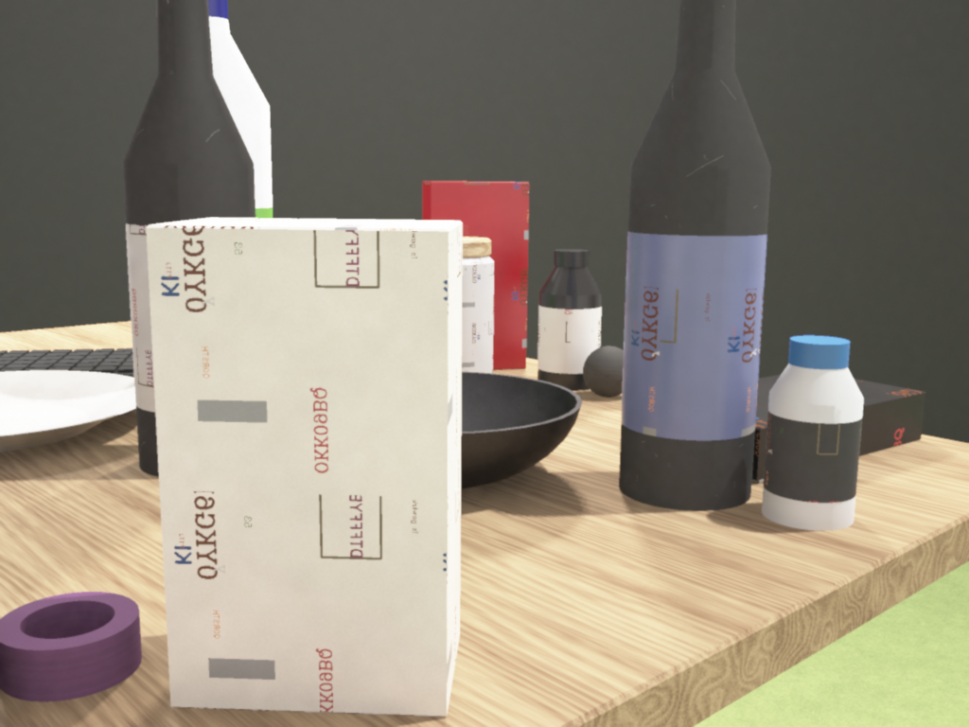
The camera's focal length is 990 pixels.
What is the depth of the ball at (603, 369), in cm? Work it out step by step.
Actual span ≈ 4.0 cm
Edge pixels: (603, 346), (603, 396)
Span in pixels = 396 - 346 = 50 px
Depth = focal length × actual span / span in pixels = 990 × 4.0 / 50 = 79.2 cm
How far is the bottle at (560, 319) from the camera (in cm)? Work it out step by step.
Actual span ≈ 5.3 cm
Edge pixels: (538, 319), (600, 320)
Span in pixels = √((600 - 538)² + (320 - 319)²) = 62 px
Depth = focal length × actual span / span in pixels = 990 × 5.3 / 62 = 84.6 cm
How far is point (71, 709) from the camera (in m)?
0.335
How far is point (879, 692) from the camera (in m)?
2.043
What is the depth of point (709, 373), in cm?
53.0
